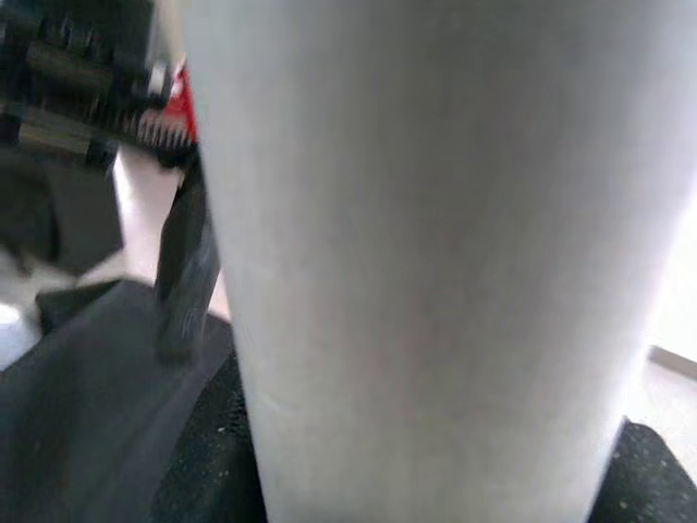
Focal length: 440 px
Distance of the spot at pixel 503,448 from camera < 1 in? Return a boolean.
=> false
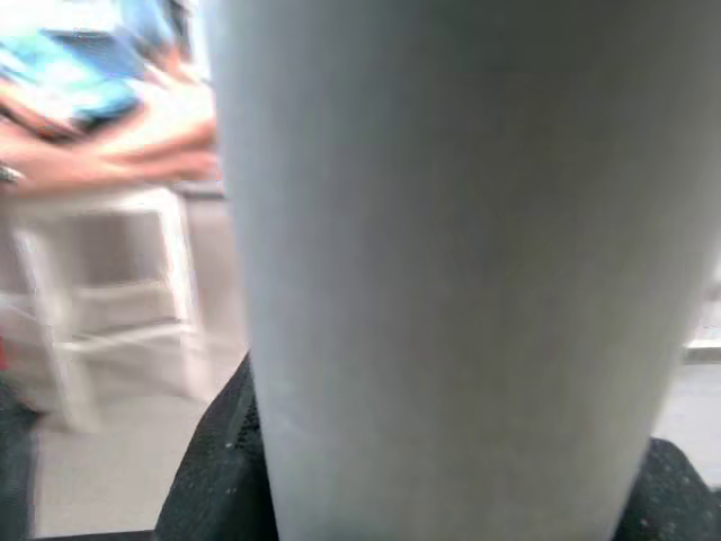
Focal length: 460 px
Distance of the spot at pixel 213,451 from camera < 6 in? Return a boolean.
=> true
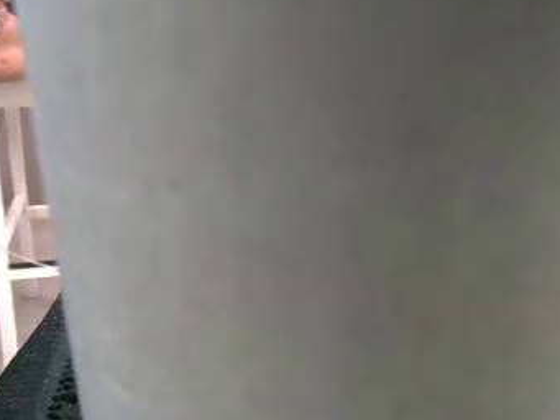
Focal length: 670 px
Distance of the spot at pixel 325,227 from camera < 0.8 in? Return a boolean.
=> false
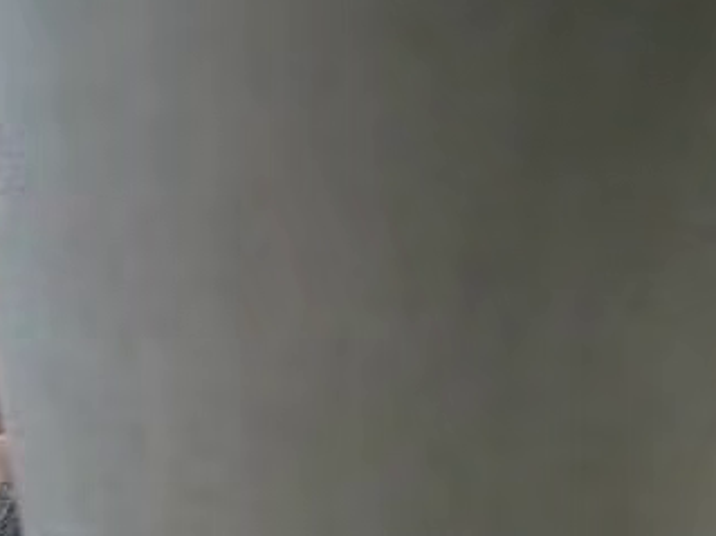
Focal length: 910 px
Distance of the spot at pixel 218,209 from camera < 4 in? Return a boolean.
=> true
